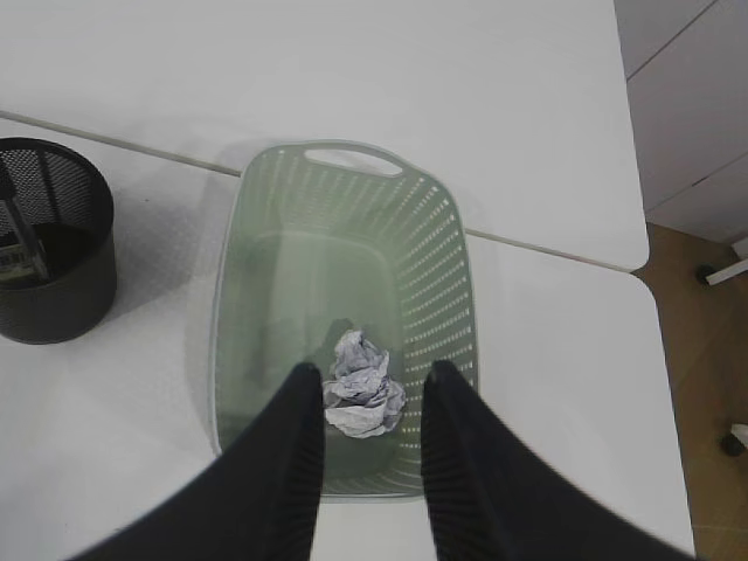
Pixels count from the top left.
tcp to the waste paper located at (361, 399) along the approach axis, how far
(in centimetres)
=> Roughly 19.4 centimetres ahead of the tips.
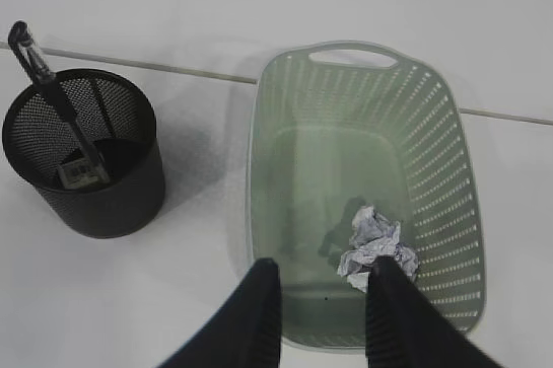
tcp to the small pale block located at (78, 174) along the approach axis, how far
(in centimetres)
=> Roughly 23.9 centimetres ahead of the tips.
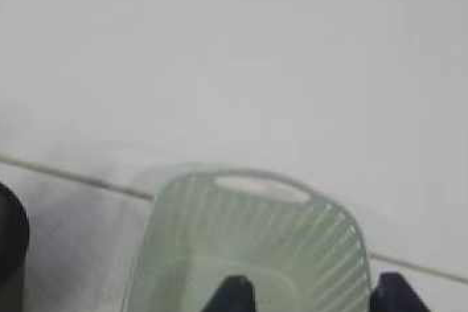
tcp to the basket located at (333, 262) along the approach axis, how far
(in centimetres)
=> Roughly 30.2 centimetres ahead of the tips.
